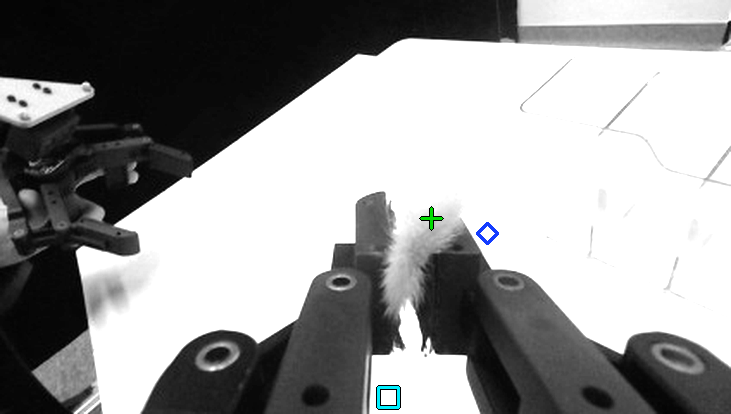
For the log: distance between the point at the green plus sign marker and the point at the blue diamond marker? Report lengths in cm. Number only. 21.3
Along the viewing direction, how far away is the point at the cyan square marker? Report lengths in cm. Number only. 21.9
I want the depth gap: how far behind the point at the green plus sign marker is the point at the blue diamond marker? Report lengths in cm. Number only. 19.8
